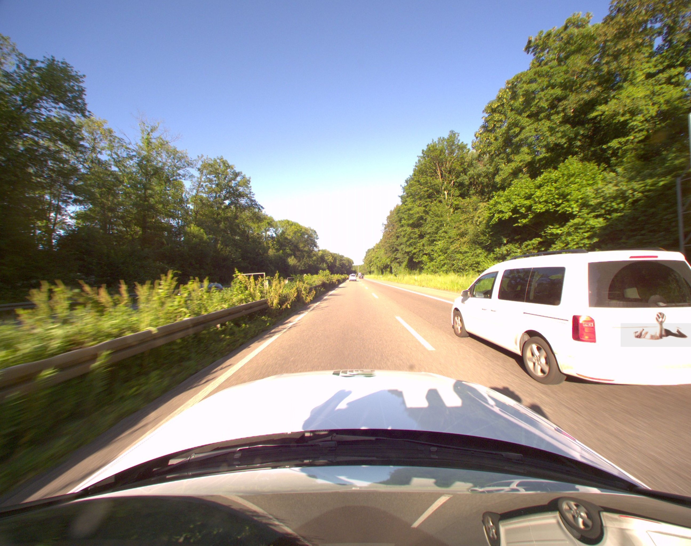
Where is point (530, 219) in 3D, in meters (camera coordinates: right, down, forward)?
(11.91, -3.40, 17.06)

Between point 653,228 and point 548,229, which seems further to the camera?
point 548,229

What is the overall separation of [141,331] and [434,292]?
21.0 metres

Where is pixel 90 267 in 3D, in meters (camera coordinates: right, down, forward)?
(-20.14, -0.32, 20.01)

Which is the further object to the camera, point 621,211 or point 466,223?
point 466,223

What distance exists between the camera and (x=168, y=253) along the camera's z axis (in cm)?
2972

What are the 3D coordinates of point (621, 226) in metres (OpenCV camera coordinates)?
(12.11, -1.97, 11.57)

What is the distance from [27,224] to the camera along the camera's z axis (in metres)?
16.4

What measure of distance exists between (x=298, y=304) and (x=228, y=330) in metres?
6.10

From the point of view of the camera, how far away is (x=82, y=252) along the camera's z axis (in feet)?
68.8

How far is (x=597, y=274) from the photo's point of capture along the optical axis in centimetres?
285

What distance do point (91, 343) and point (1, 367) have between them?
90cm

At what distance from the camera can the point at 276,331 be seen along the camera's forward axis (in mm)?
7355

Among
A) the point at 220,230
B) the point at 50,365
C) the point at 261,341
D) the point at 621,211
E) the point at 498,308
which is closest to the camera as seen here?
the point at 50,365

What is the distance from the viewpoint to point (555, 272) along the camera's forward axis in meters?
3.47

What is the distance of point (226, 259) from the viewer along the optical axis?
38.9 metres

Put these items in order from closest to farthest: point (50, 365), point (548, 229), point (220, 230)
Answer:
point (50, 365) → point (548, 229) → point (220, 230)

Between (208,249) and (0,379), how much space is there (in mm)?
35121

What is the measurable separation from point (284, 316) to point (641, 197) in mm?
15252

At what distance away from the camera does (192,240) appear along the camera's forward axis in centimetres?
3094

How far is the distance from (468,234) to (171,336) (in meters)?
25.5

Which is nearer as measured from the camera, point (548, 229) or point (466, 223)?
point (548, 229)

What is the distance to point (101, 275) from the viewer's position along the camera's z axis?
2099 cm
